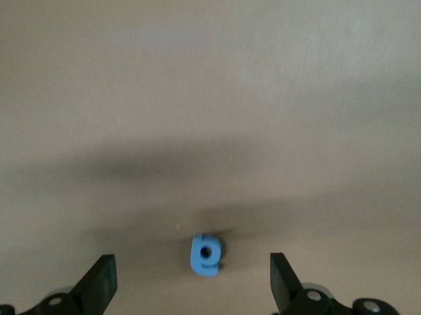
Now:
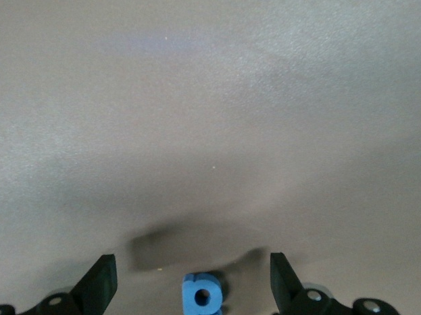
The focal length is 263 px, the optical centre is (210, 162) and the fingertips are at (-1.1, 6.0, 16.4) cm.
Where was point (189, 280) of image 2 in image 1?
[198, 238]
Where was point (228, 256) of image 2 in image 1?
[230, 225]
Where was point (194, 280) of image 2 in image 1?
[202, 240]
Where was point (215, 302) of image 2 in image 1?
[215, 258]
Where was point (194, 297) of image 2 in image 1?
[199, 252]
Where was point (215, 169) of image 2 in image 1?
[224, 151]
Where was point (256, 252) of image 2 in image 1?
[253, 225]
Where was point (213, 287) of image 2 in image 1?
[215, 246]
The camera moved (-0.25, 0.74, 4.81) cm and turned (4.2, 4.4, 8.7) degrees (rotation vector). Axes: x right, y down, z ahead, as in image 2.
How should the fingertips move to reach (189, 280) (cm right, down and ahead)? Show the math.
Same point in image 1: (198, 238)
Lens distortion: small
Without the rotation = (198, 238) rotated by (-4.2, -4.4, -8.7) degrees = (191, 262)
Shift in y = 262 − 280 = -18 px
Pixels from centre = 262 − 162 = 100 px
Depth = (focal length × move down − pixels from centre × move ahead) / shift = (263 × 0.74 − 100 × 4.81) / (-18) = (194.62 − 481) / (-18) = -286.38 / (-18) = 15.9 cm
Right of the camera = (x − centre x) × depth / focal length = (189 − 210) × 15.9 / 263 = -1.3 cm
Down from the camera = (y − centre y) × depth / focal length = (280 − 162) × 15.9 / 263 = 7.1 cm
From the fingertips = (right, down, depth) − fingertips = (-1.3, 7.1, 15.9) − (-1.1, 6.0, 16.4) = (-0.2, 1.1, -0.5) cm
If I closed now, would that point be between the fingertips? maybe
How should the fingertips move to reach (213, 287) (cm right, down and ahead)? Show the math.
Same point in image 1: (215, 246)
Lens distortion: small
Without the rotation = (215, 246) rotated by (-4.2, -4.4, -8.7) degrees = (209, 267)
Shift in y = 267 − 287 = -20 px
Pixels from centre = 267 − 162 = 105 px
Depth = (focal length × move down − pixels from centre × move ahead) / shift = (263 × 0.74 − 105 × 4.81) / (-20) = (194.62 − 505.05) / (-20) = -310.43 / (-20) = 15.5 cm
Right of the camera = (x − centre x) × depth / focal length = (213 − 210) × 15.5 / 263 = 0.2 cm
Down from the camera = (y − centre y) × depth / focal length = (287 − 162) × 15.5 / 263 = 7.4 cm
From the fingertips = (right, down, depth) − fingertips = (0.2, 7.4, 15.5) − (-1.1, 6.0, 16.4) = (1.3, 1.4, -0.9) cm
If I closed now, would that point be between the fingertips? maybe
